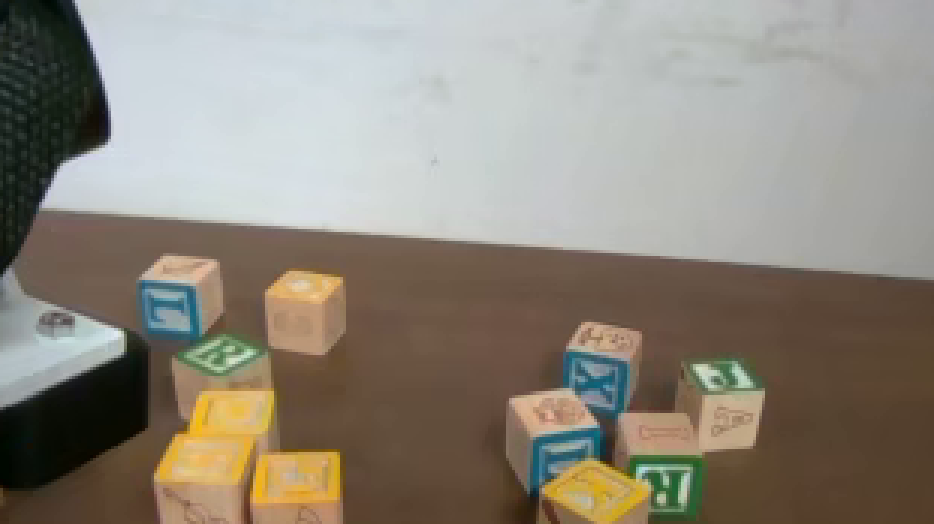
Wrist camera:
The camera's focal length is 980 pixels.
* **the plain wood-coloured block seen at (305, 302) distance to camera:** 47.9 centimeters.
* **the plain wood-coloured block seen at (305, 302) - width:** 3.8 centimeters.
